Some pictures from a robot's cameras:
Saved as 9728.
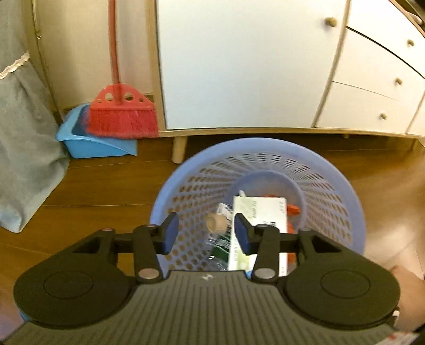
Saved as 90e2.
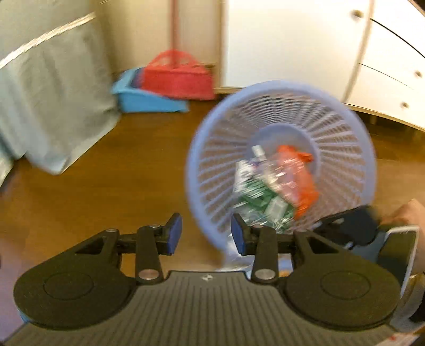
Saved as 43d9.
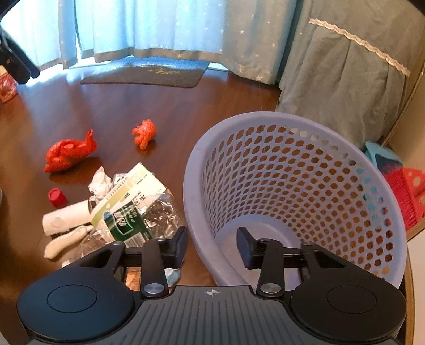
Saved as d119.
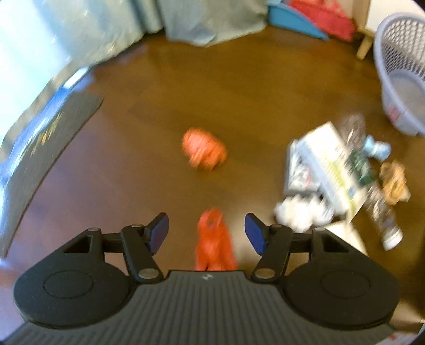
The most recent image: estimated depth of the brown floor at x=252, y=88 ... 37.3cm.
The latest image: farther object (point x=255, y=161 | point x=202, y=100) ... Point x=202, y=100.
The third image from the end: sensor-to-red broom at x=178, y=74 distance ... 57.2cm.
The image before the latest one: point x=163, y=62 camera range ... 83.2cm.
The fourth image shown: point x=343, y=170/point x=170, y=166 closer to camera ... Point x=343, y=170.
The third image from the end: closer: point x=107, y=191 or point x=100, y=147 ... Point x=107, y=191.
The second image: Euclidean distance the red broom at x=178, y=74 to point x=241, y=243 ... 60.6cm.
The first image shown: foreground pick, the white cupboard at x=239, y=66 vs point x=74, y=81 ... The white cupboard at x=239, y=66.
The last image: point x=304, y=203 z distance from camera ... 22.4cm.
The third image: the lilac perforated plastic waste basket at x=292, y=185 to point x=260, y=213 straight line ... 7.9cm.
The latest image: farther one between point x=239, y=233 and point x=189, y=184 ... Point x=189, y=184.
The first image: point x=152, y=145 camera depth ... 55.5cm.
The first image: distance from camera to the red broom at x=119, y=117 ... 51.8cm.
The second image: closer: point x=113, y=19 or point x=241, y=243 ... Point x=241, y=243.
